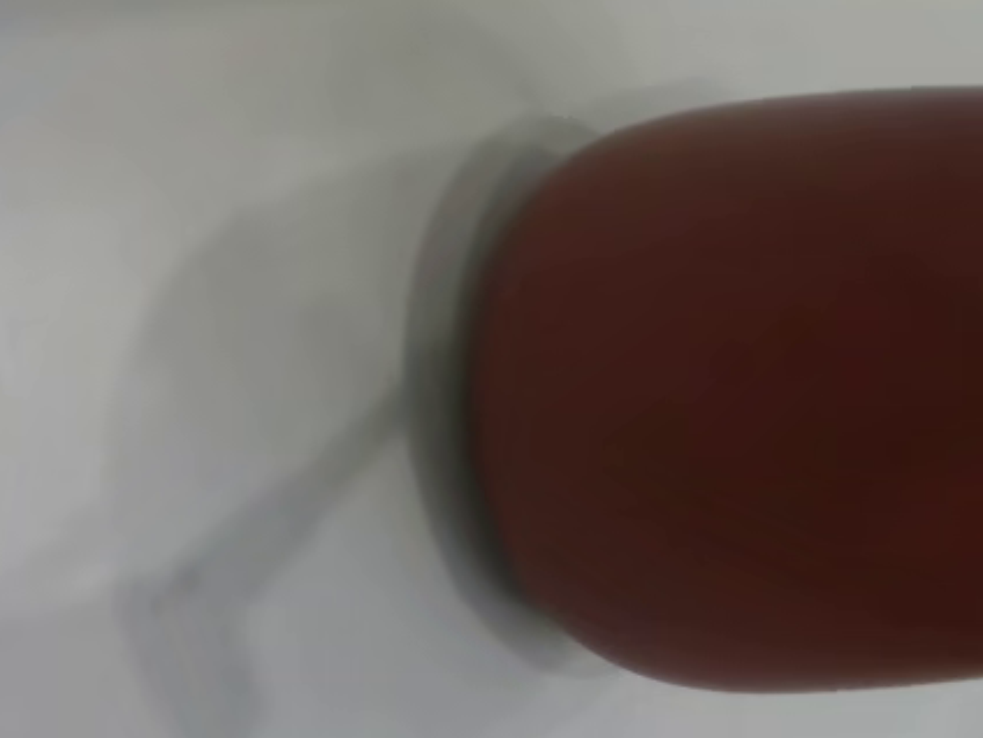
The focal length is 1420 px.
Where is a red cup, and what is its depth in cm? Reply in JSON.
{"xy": [768, 462], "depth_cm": 18.3}
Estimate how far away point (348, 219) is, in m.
0.202
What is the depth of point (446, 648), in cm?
21.4
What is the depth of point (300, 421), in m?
0.192
